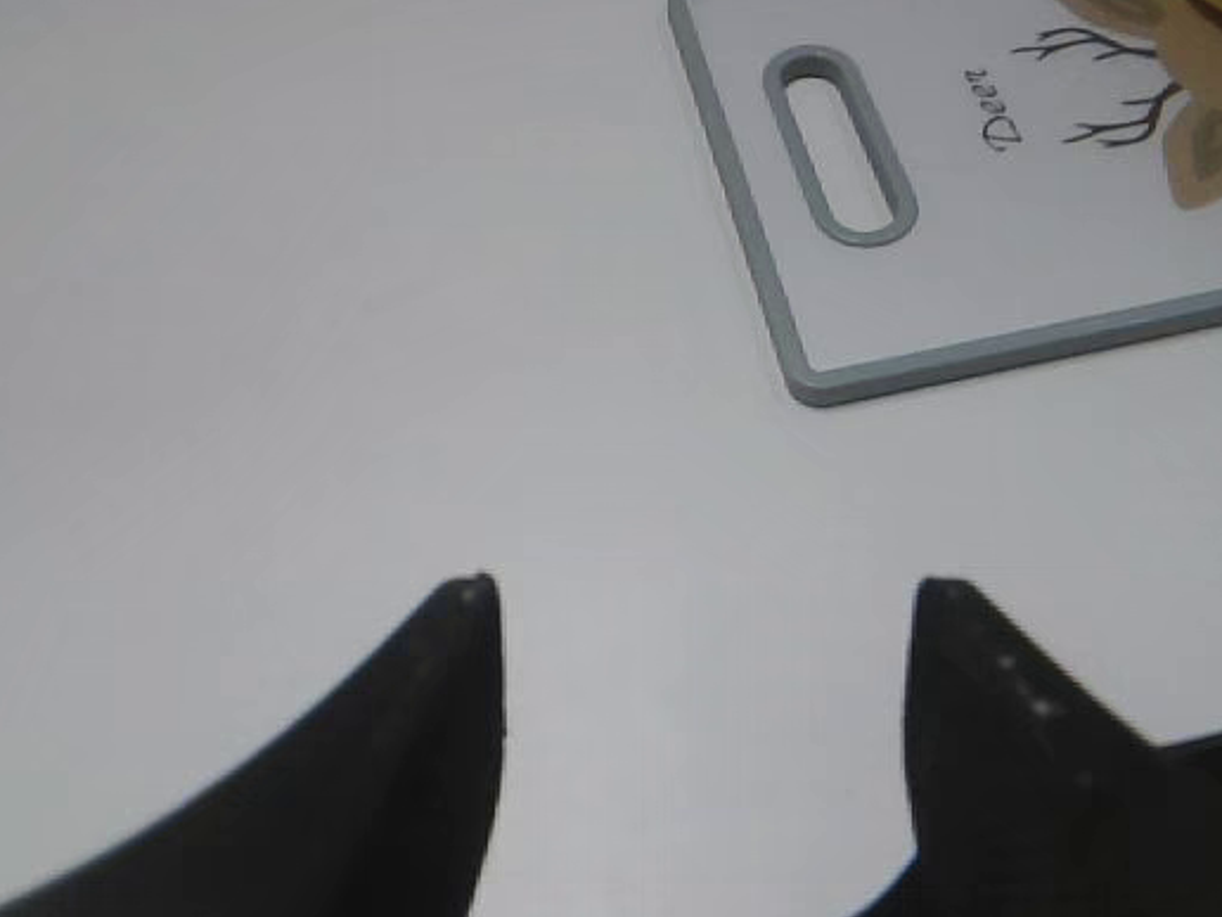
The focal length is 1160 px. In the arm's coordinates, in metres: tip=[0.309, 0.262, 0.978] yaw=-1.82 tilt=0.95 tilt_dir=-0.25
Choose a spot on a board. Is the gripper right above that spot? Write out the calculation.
Board: at (865, 356)
Spot straight below the gripper: below the image
Gap right in the image ≈ 0.058 m
Gap up in the image ≈ 0.184 m
Image right, in the arm's axes = (cos(yaw), sin(yaw)) = (cos(-1.82), sin(-1.82)) = (-0.247, -0.969)
Image up, in the arm's axes = (-sin(yaw), cos(yaw)) = (0.969, -0.247)
Move = gap right * image right + gap up * image up = 0.058 * (-0.247, -0.969) + 0.184 * (0.969, -0.247) = (0.164, -0.102) m
Target = tip + move = (0.309, 0.262) + (0.164, -0.102) = (0.473, 0.160) m
Distance to move = sqrt(0.164^2 + (-0.102)^2) = 0.193 m
Lined up (within 0.02 m)? 0.193 >= 0.02, so no
